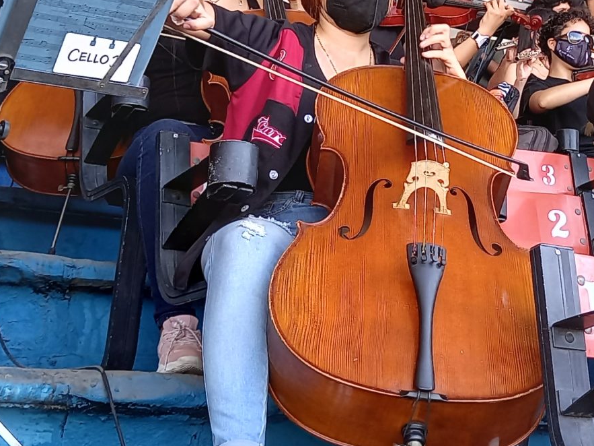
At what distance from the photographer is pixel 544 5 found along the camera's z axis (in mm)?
4281

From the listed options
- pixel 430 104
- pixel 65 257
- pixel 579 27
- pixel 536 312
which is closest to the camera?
pixel 536 312

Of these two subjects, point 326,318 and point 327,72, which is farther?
point 327,72

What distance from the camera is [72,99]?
3657mm

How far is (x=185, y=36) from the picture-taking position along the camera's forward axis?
8.29 ft

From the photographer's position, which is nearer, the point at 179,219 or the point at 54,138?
the point at 179,219

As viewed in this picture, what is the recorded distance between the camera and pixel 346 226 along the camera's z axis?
83.5 inches

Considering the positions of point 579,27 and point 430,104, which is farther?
point 579,27

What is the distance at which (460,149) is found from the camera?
2.36 meters

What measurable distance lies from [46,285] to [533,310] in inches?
46.6

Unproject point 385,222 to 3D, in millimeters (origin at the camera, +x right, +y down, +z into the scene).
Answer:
(160, -1, 2142)

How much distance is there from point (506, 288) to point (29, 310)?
1.19 m

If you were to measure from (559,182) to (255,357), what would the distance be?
60.5 inches

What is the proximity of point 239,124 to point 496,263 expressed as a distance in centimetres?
70

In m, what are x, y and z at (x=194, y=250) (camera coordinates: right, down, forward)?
(-0.21, 0.05, 2.48)

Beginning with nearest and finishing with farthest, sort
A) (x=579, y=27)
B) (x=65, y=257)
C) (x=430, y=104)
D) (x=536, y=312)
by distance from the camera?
(x=536, y=312) → (x=430, y=104) → (x=65, y=257) → (x=579, y=27)

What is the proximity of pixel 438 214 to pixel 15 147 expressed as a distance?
1.83 metres

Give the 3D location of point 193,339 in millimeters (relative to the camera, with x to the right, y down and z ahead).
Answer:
(-210, 236, 2498)

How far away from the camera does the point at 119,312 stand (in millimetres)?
2639

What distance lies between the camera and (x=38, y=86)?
12.2ft

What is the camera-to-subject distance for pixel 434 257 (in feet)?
6.60

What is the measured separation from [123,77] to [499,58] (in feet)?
8.06

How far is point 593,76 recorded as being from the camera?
3918 mm
